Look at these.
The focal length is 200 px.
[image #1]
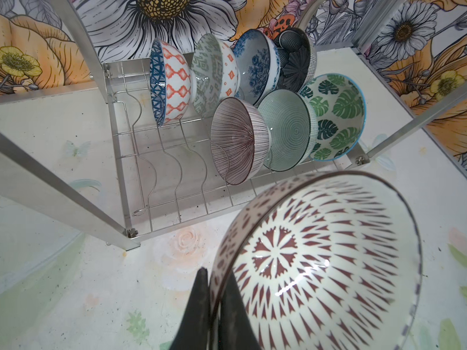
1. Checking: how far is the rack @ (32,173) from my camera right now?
around 0.078 m
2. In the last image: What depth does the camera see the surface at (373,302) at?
around 0.124 m
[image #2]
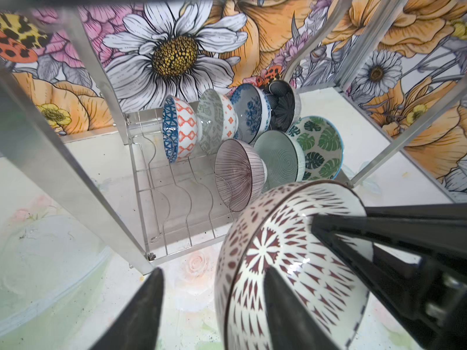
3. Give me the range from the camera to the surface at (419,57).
around 0.536 m
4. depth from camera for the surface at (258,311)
around 0.142 m
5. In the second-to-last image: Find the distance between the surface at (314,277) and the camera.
around 0.139 m
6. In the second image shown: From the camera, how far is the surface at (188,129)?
around 0.316 m
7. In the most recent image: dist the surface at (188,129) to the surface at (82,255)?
around 0.258 m
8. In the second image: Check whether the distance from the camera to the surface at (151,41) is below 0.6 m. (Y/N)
Y
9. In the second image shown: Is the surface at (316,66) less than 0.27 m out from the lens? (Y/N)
N
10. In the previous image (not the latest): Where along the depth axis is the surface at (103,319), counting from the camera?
around 0.234 m
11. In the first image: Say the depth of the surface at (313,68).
around 0.329 m
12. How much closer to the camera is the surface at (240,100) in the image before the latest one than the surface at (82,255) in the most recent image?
0.059 m
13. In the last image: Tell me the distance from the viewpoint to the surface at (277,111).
around 0.474 m
